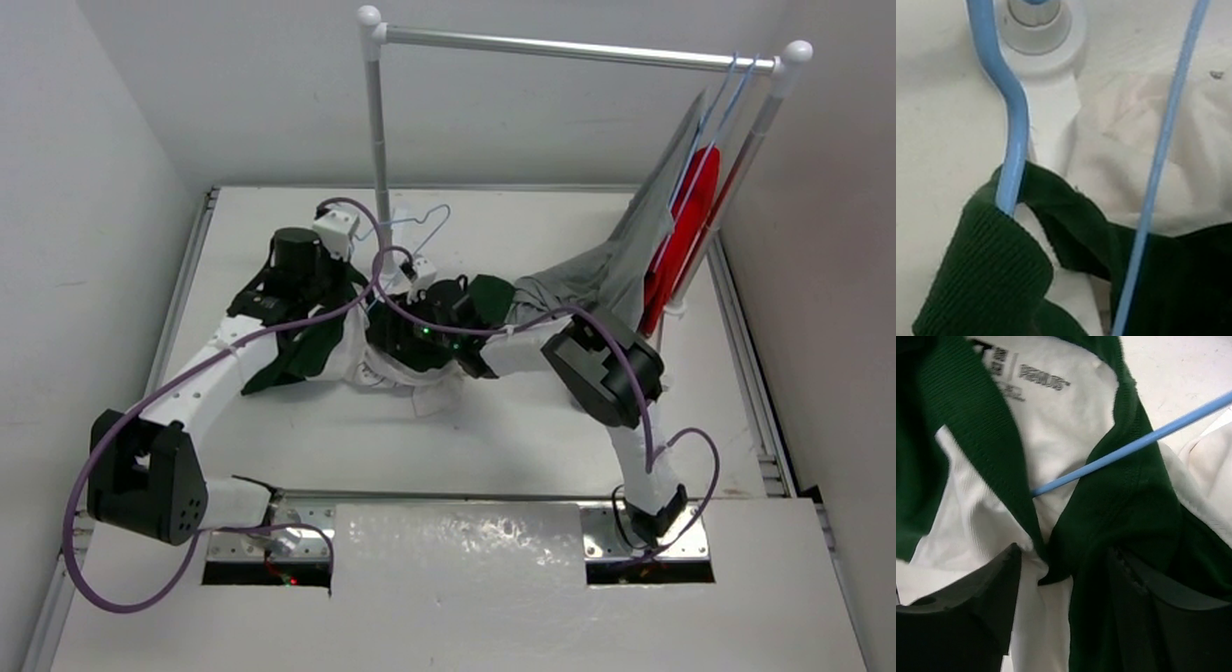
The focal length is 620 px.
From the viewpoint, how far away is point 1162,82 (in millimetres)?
336

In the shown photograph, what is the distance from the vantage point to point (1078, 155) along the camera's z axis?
12.10 inches

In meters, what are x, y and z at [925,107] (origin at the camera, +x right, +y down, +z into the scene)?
(-0.075, -0.032, 0.332)

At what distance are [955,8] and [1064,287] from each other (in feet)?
0.567

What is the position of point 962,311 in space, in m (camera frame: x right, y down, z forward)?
(-0.017, 0.024, 0.102)

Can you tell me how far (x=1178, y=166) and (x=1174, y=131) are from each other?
19mm

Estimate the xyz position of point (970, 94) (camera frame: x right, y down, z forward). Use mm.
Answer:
(-51, -39, 334)

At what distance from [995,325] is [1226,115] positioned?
0.202 metres

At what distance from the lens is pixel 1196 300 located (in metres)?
0.251

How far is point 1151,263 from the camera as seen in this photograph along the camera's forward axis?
0.261 m

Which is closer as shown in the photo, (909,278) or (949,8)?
(909,278)

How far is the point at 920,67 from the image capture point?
33.8cm

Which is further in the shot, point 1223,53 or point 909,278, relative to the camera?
point 1223,53

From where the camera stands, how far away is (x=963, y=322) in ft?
0.332

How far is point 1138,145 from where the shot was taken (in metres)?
0.326

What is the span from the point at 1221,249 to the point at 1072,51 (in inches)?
4.78

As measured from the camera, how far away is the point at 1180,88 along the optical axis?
0.325 meters

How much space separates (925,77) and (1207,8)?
6.09 inches

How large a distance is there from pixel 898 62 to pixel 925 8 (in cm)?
3.4

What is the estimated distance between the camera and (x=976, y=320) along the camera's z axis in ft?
0.332
